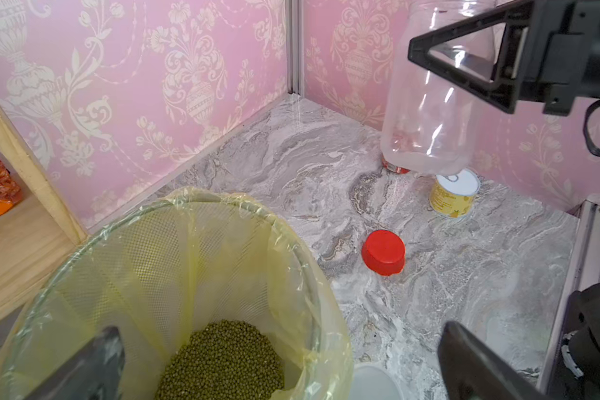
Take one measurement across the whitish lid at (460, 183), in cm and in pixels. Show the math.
Physical size: about 7.3 cm
Edge pixels: (443, 188), (479, 179)
Apparent size = sqrt((479 - 443)^2 + (188 - 179)^2) = 37 px
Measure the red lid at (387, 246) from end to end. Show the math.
Physical size: about 7.1 cm
Edge pixels: (375, 271), (394, 233)
Apparent size = sqrt((394 - 375)^2 + (271 - 233)^2) = 42 px
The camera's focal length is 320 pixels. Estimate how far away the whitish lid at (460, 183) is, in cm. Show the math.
Distance from the camera = focal length * physical size / apparent size = 320 * 7.3 / 37 = 63.1 cm
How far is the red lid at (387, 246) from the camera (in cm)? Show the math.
Distance from the camera = focal length * physical size / apparent size = 320 * 7.1 / 42 = 54.1 cm
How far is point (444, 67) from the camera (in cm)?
22.9
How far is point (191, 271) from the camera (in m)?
0.380
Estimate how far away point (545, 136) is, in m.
0.625
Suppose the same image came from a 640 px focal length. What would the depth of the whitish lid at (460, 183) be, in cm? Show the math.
Distance from the camera = focal length * physical size / apparent size = 640 * 7.3 / 37 = 126.3 cm
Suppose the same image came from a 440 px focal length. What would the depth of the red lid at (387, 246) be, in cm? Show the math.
Distance from the camera = focal length * physical size / apparent size = 440 * 7.1 / 42 = 74.4 cm
